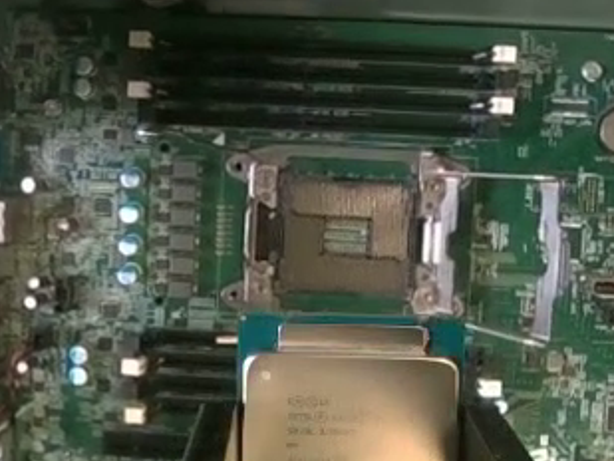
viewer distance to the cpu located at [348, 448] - 140 mm
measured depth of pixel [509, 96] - 315 mm
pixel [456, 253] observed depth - 329 mm
